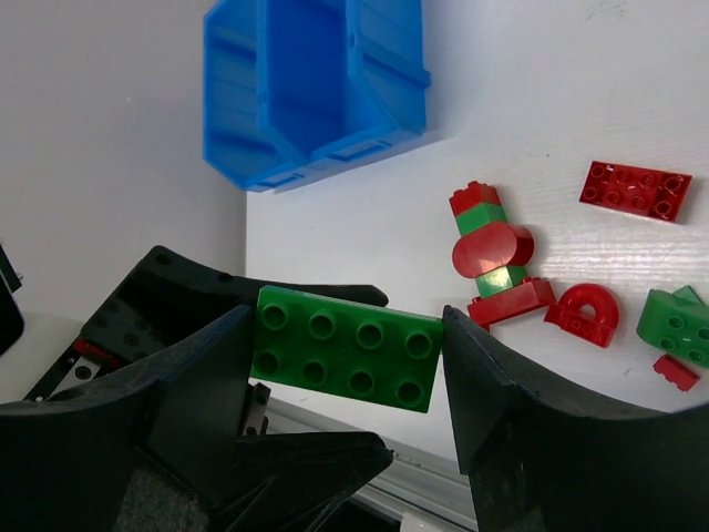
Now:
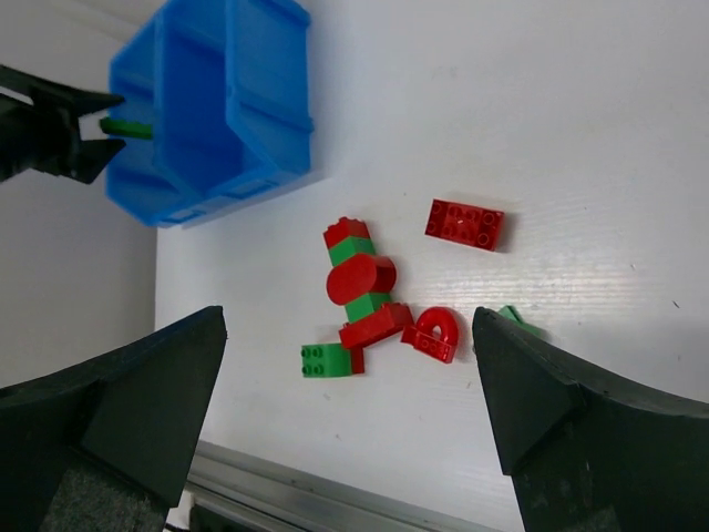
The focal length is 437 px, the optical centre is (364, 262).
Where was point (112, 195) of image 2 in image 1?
[208, 157]
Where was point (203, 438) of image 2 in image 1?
[301, 404]
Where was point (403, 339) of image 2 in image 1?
[547, 318]
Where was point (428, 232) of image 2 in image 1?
[584, 199]
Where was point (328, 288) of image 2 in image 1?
[454, 259]
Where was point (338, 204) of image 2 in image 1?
[462, 167]
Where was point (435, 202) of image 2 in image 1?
[596, 164]
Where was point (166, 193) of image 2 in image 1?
[261, 156]
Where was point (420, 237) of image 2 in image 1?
[568, 205]
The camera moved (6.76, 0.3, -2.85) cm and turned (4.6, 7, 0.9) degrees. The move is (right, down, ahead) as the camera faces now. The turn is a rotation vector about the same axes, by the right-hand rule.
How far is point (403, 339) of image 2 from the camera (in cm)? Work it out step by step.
In image 1: (547, 318)
Lens distortion: small
Corrected for the turn = (547, 318) rotated by (-4.6, -7, -0.9) degrees = (490, 349)
Shift in x = 490 − 403 = 87 px
Pixels from centre = 490 − 364 = 126 px
Depth = (focal length × move right − pixels from centre × move ahead) / shift = (437 × 6.76 − 126 × (-2.85)) / 87 = (2954.12 − (-359.1)) / 87 = 3313.22 / 87 = 38.1 cm
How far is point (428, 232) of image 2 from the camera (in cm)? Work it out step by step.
In image 1: (584, 199)
Lens distortion: small
Corrected for the turn = (584, 199) rotated by (-4.6, -7, -0.9) degrees = (518, 234)
Shift in x = 518 − 428 = 90 px
Pixels from centre = 518 − 364 = 154 px
Depth = (focal length × move right − pixels from centre × move ahead) / shift = (437 × 6.76 − 154 × (-2.85)) / 90 = (2954.12 − (-438.9)) / 90 = 3393.02 / 90 = 37.7 cm
